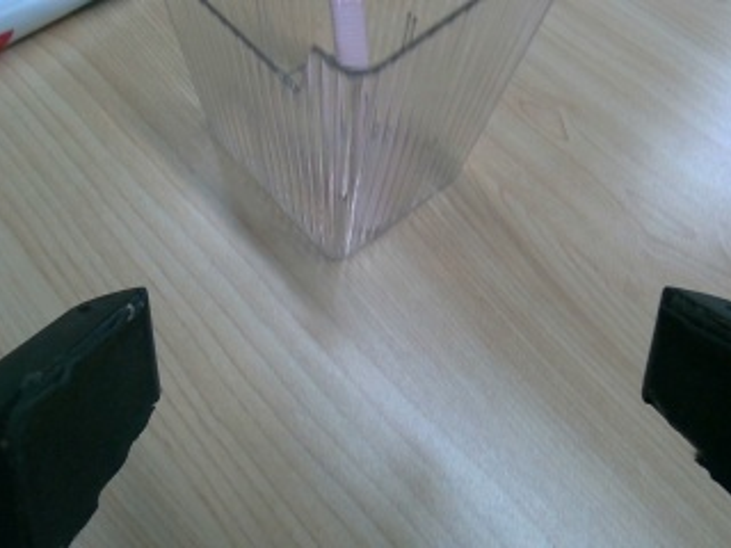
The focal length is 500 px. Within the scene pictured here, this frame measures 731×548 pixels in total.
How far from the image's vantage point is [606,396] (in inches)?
7.67

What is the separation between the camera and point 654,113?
0.863 feet

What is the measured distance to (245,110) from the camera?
17.8cm

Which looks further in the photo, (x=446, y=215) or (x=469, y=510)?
(x=446, y=215)

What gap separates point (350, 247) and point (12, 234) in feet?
0.463

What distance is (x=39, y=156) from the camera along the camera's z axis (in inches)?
8.64

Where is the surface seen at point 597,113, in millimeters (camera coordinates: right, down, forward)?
(120, -84, 259)

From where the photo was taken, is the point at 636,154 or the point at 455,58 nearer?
the point at 455,58

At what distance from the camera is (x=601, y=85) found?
0.269 meters

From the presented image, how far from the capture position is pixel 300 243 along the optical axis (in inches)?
8.33

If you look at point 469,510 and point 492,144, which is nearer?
point 469,510

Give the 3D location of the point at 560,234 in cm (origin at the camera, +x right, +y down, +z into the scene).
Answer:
(8.8, -1.8, 22.5)

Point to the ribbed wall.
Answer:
(348, 35)

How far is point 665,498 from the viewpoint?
180 mm

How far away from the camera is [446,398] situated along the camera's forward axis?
18.9 centimetres

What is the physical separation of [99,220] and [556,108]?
0.745 ft

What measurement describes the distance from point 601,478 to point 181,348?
0.163m

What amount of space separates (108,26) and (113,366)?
25.7cm
